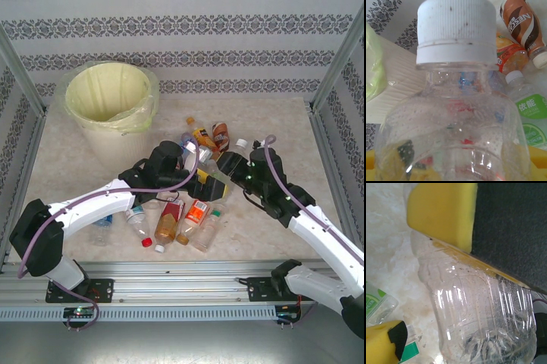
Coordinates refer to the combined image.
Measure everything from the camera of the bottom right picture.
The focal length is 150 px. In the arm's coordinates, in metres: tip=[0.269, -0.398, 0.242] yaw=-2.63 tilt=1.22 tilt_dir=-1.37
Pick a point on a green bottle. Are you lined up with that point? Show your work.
Green bottle: at (368, 305)
Spot straight below the gripper: (477, 328)
Gap right in the image ≈ -0.060 m
Gap up in the image ≈ 0.058 m
Image right, in the arm's axes = (cos(yaw), sin(yaw)) = (cos(-2.63), sin(-2.63)) = (-0.872, -0.490)
Image up, in the arm's axes = (-sin(yaw), cos(yaw)) = (0.490, -0.872)
Move = gap right × image right + gap up × image up = -0.060 × (-0.872, -0.490) + 0.058 × (0.490, -0.872) = (0.081, -0.021) m
New position = tip + move = (0.269, -0.398) + (0.081, -0.021) = (0.350, -0.419) m
Distance to move = √(0.081² + (-0.021)²) = 0.084 m
Lined up (within 0.02 m)? 0.084 ≥ 0.02, so no
